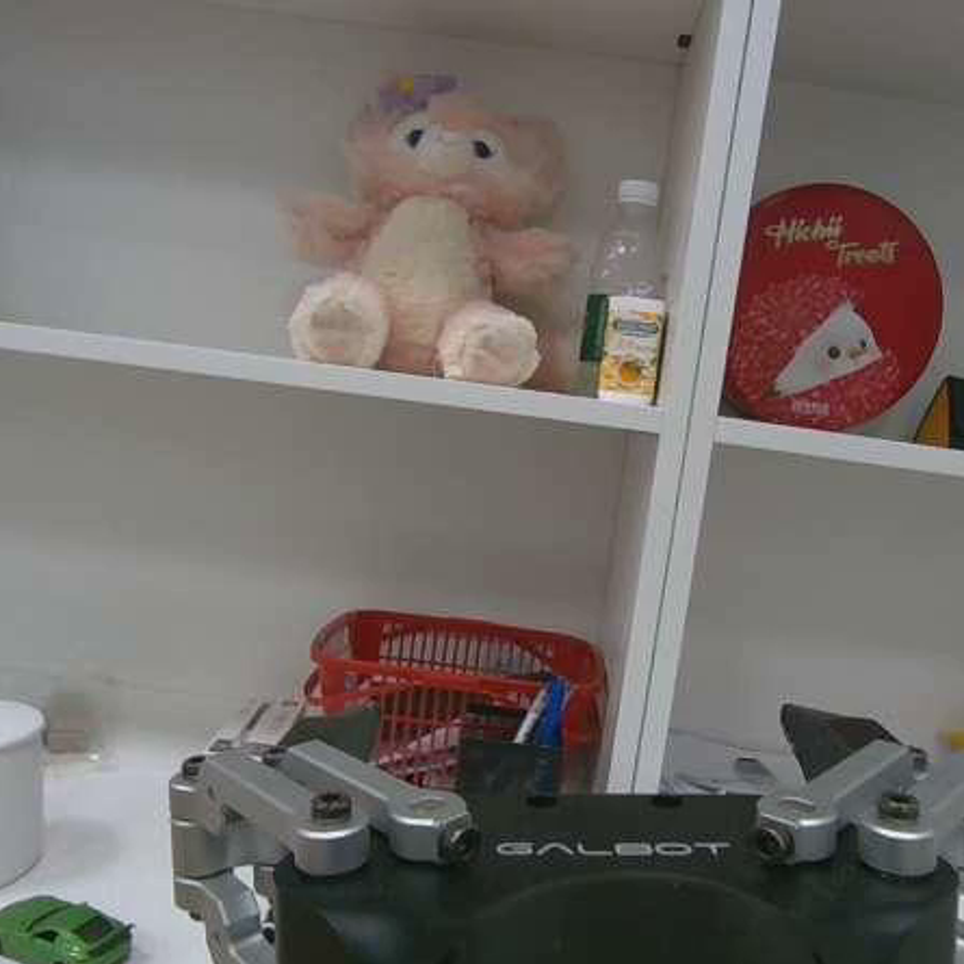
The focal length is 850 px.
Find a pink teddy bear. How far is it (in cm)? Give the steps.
Pixel: (434, 293)
Edge pixels: (292, 225), (559, 235)
Apparent span = √((559 − 292)² + (235 − 225)²) = 267 px
Actual span ≈ 22.2 cm
Distance = focal length × actual span / apparent span = 850 × 22.2 / 267 = 70.7 cm
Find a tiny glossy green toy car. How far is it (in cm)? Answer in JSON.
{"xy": [63, 941], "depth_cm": 44.7}
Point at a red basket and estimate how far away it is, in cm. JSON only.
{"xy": [473, 655], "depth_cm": 85.0}
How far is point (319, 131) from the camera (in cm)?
79.8
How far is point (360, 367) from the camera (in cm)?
63.5
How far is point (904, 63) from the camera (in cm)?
72.2
